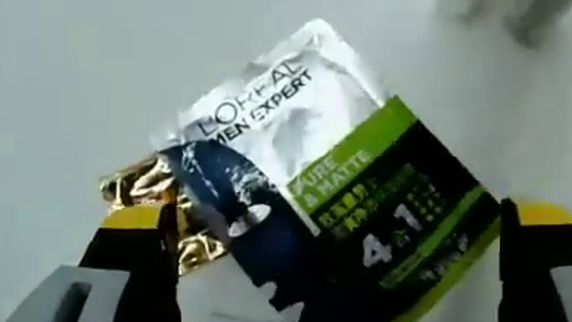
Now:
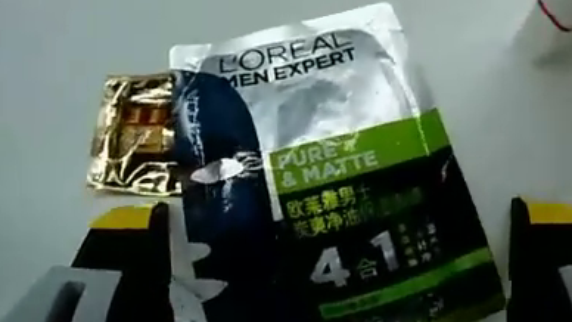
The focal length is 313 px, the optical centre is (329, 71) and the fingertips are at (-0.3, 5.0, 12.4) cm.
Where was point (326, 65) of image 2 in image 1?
[292, 93]
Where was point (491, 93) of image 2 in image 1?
[431, 62]
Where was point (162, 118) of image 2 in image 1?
[173, 196]
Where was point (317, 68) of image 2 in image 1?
[286, 99]
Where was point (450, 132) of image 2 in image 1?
[413, 109]
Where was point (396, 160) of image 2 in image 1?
[383, 148]
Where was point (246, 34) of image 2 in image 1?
[207, 92]
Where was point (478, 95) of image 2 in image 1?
[421, 65]
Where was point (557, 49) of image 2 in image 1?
[473, 5]
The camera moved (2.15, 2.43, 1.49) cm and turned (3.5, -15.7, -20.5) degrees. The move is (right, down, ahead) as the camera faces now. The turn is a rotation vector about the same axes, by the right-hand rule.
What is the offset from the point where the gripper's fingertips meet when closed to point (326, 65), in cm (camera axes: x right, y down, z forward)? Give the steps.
Same point in image 1: (292, 93)
Lens distortion: small
With the camera's turn undone = (292, 93) rotated by (-3.5, 15.7, 20.5) degrees = (368, 113)
Shift in y = 113 - 65 = 48 px
Pixels from centre = 113 - 71 = 42 px
Depth = (focal length * move down - pixels from centre * move ahead) / shift = (313 * 2.43 - 42 * 1.49) / 48 = (760.59 - 62.58) / 48 = 698.01 / 48 = 14.5 cm
Right of the camera = (x - centre x) * depth / focal length = (326 - 329) * 14.5 / 313 = -0.1 cm
Down from the camera = (y - centre y) * depth / focal length = (65 - 71) * 14.5 / 313 = -0.3 cm
Offset = (right, down, depth) - fingertips = (-0.1, -0.3, 14.5) - (-0.3, 5.0, 12.4) = (0.2, -5.3, 2.1) cm
Would closing now pinch that exact spot? no
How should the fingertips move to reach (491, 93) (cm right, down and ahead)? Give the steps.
Same point in image 1: (431, 62)
Lens distortion: significant, but it mostly cancels in the depth
With the camera's turn undone = (431, 62) rotated by (-3.5, 15.7, 20.5) degrees = (529, 139)
Shift in y = 139 - 93 = 46 px
Pixels from centre = 139 - 71 = 68 px
Depth = (focal length * move down - pixels from centre * move ahead) / shift = (313 * 2.43 - 68 * 1.49) / 46 = (760.59 - 101.32) / 46 = 659.27 / 46 = 14.3 cm
Right of the camera ~ 8.2 cm
Down from the camera ~ 1.1 cm
Offset = (right, down, depth) - fingertips = (8.2, 1.1, 14.3) - (-0.3, 5.0, 12.4) = (8.5, -3.9, 1.9) cm
Would closing now pinch that exact spot? no
